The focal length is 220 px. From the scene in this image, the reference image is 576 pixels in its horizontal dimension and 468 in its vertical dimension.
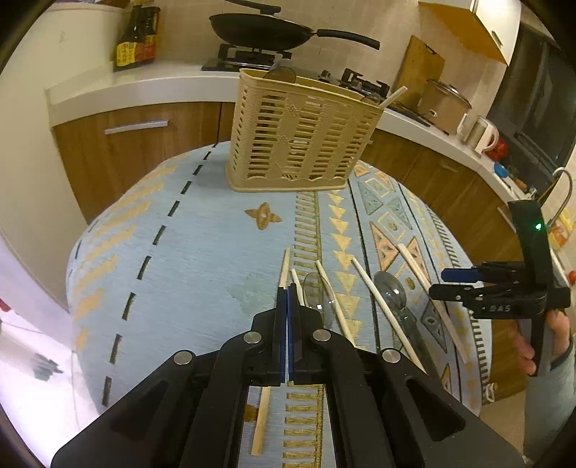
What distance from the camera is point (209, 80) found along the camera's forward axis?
0.302m

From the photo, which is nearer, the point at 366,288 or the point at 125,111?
the point at 366,288

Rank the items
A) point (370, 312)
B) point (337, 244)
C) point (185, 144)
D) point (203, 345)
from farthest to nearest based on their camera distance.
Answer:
point (185, 144) → point (337, 244) → point (370, 312) → point (203, 345)

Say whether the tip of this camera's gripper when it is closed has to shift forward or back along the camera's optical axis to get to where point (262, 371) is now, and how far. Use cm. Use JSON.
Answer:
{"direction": "back", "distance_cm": 6.3}

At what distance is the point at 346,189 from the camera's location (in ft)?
1.141

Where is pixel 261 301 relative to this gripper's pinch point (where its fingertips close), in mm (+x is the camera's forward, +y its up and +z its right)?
(60, -22, -23)

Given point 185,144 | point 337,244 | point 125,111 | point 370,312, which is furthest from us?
point 185,144

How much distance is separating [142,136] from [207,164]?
20.8 centimetres

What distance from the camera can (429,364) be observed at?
0.181 metres

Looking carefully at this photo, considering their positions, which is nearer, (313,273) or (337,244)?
(313,273)

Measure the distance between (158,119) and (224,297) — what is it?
374mm

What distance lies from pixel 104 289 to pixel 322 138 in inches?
11.43

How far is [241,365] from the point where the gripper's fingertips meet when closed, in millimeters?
68

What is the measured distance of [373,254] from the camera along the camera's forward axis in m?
0.266

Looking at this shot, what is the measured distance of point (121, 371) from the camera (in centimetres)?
11.4

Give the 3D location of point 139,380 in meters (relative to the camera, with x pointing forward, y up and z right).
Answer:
(0.115, -0.110, -0.115)

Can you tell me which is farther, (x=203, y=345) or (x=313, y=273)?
(x=313, y=273)

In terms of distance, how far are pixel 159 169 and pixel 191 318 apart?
223mm

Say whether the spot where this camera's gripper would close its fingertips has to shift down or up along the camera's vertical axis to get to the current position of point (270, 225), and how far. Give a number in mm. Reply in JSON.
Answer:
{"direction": "up", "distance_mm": 50}

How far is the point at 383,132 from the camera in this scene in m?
0.497

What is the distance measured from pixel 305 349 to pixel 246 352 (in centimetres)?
2.3

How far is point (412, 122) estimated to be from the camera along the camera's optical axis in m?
0.491

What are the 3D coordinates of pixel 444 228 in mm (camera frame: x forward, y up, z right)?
(375, 22, 325)

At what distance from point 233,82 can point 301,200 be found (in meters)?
0.259

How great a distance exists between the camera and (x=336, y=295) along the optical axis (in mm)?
214

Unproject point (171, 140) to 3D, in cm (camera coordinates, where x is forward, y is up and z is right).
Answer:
(37.7, 20.2, -23.9)

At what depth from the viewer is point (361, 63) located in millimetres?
799
